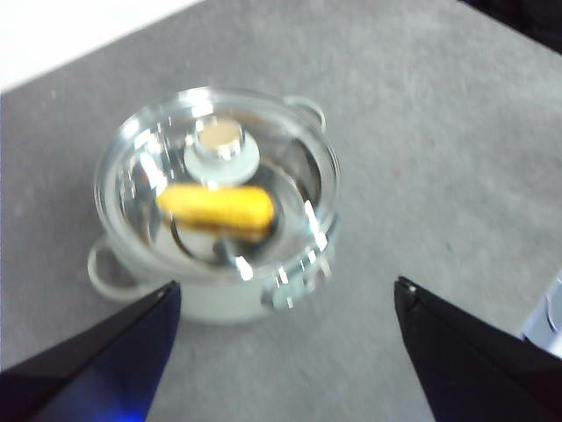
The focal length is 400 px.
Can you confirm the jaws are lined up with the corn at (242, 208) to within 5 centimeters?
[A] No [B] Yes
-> A
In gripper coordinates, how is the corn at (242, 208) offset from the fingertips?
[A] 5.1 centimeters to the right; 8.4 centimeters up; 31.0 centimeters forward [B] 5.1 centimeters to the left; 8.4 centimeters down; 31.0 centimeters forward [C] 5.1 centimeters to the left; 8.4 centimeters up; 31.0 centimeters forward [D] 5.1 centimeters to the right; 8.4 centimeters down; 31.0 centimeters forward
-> B
